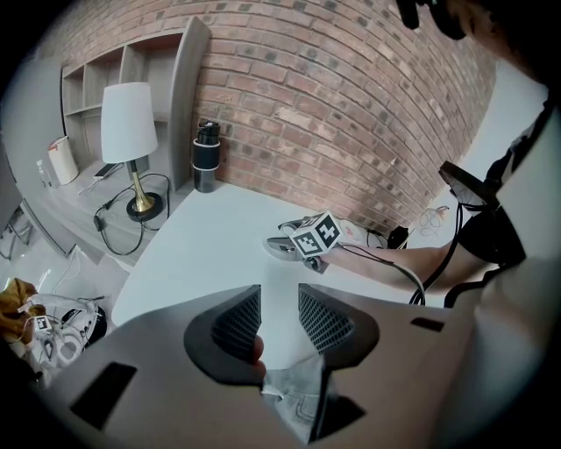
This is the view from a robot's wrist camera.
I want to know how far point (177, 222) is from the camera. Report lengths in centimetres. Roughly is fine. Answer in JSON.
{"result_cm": 35}
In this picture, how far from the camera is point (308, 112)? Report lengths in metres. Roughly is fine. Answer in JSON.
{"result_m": 0.38}
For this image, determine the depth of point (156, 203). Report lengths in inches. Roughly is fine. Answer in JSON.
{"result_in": 14}
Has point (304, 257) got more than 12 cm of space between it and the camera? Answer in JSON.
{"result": true}
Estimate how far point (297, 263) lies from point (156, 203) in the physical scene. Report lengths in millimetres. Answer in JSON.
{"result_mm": 524}
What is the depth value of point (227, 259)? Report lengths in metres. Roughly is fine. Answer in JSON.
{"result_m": 0.34}
